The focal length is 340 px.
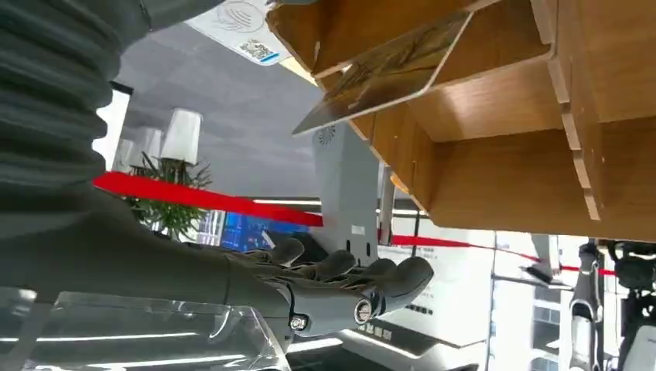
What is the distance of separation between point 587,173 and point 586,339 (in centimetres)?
189.8

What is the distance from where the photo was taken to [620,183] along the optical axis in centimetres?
16.1

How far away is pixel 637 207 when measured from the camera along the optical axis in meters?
0.15

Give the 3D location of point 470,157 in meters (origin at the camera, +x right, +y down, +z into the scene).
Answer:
(0.092, -0.020, 0.217)

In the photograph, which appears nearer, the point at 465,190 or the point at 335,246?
the point at 465,190

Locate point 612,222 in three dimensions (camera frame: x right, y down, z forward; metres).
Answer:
(0.136, 0.017, 0.159)

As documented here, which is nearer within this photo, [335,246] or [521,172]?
[521,172]

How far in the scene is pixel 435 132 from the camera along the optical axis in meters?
0.23

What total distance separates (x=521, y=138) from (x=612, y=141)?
0.04 metres

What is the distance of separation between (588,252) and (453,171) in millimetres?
1928

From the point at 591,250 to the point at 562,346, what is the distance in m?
5.35

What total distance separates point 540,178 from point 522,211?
20 millimetres

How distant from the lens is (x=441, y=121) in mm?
217

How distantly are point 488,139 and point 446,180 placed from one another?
0.119ft

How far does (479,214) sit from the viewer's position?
0.20 m

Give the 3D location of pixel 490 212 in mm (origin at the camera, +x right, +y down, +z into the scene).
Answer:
(97, 15, 200)

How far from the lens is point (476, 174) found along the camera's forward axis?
0.21 m

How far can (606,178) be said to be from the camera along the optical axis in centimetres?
16.5

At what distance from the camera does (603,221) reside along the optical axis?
161 mm

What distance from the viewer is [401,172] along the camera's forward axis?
21.0 cm
